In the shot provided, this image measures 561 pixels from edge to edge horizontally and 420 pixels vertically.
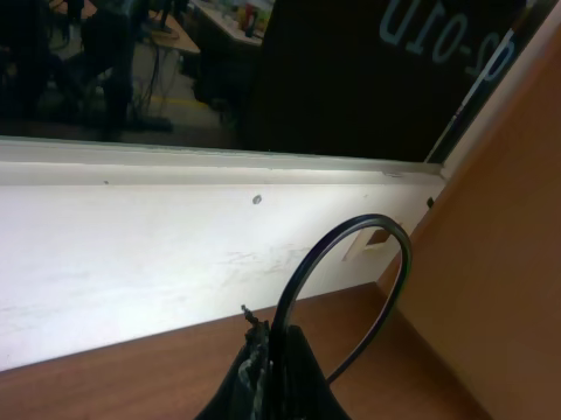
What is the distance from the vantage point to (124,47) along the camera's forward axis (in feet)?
1.43

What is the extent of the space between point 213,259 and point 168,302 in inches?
4.77

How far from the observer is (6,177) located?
16.12 inches

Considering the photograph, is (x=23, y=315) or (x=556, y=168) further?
(x=556, y=168)

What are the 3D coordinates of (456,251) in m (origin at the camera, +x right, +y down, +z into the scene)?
(0.451, 0.107, 0.967)

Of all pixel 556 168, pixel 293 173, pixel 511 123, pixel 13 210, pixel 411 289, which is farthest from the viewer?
pixel 411 289

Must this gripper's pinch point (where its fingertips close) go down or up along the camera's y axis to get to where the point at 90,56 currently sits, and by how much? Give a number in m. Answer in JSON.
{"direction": "up", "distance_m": 0.207}

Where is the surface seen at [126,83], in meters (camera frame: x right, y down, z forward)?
(-0.188, -0.155, 0.463)

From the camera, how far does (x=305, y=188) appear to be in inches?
26.86

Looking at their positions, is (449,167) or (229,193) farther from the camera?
(449,167)

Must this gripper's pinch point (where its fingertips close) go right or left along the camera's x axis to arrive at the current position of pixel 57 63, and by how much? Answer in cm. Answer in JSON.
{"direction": "left", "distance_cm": 24.4}

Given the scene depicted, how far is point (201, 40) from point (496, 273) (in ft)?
2.71

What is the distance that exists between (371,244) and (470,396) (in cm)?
45.6

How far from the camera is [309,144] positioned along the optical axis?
2.259 feet

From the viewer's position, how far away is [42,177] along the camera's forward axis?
42.9cm

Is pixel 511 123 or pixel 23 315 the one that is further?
pixel 511 123

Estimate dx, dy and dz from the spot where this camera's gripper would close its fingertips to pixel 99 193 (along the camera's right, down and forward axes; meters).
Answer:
(-0.225, -0.055, 0.379)

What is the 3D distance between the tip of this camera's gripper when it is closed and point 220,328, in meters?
0.77

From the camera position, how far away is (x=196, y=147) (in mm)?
571

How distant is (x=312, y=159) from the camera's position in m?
0.71

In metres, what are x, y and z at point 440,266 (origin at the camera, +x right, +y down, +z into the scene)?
(0.427, 0.152, 1.009)

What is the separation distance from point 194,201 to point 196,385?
36.2 cm

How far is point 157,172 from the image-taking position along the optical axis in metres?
0.51

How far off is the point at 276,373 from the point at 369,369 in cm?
90.7

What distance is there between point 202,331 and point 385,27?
0.67 m

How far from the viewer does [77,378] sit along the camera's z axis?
62.6 centimetres

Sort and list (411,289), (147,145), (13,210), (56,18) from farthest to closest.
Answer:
(411,289), (147,145), (13,210), (56,18)
